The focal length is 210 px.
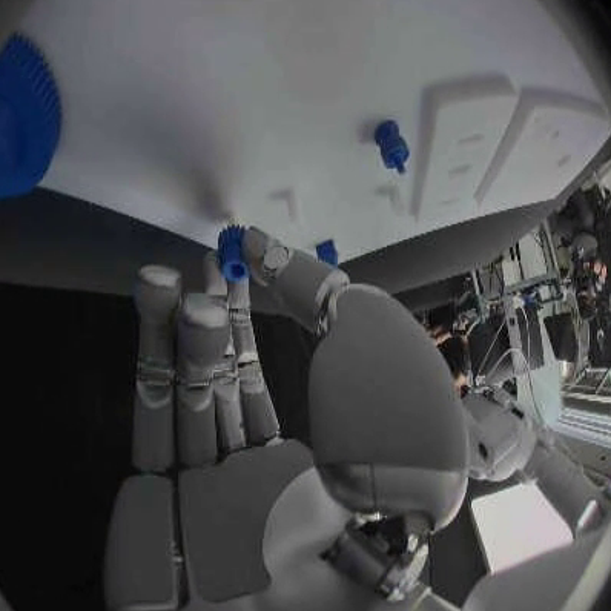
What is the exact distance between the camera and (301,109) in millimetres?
75

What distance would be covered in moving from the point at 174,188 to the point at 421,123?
134 mm

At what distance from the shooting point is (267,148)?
9.0cm

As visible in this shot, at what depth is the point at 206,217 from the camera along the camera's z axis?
12.3cm

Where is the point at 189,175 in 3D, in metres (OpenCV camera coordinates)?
(-0.058, -0.055, 0.089)

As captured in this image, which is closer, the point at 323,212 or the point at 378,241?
the point at 323,212

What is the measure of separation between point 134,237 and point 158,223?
3.0cm

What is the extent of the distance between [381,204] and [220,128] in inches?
5.00

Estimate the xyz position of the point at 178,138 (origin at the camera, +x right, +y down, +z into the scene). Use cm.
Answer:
(-5.3, -6.0, 6.9)

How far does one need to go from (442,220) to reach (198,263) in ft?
0.837

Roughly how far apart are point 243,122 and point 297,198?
0.200 ft

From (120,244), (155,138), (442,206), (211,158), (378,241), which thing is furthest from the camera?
(378,241)

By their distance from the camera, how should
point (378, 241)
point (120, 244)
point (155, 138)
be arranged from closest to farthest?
point (155, 138) < point (120, 244) < point (378, 241)

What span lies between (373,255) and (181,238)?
0.235 m

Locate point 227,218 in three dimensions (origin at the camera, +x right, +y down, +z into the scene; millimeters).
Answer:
(-52, -48, 131)

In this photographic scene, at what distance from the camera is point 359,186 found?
0.427 feet

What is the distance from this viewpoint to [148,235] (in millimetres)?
121

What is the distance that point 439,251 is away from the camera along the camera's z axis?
0.310 metres

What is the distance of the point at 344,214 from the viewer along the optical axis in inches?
6.26

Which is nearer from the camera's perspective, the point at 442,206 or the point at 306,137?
the point at 306,137

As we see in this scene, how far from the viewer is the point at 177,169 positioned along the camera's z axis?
83 millimetres

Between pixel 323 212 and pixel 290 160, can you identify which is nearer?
pixel 290 160

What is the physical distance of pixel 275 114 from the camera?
0.074 metres
